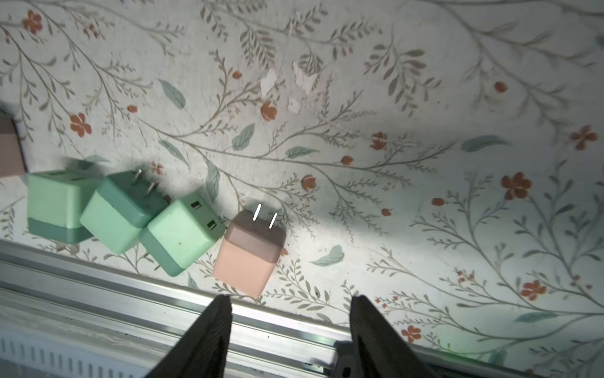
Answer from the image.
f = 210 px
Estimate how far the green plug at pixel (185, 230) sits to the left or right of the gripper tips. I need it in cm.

7.7 to the left

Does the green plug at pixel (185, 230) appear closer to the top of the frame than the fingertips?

yes

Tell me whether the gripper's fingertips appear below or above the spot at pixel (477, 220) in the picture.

below

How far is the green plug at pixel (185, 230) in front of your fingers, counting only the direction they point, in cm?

5.7

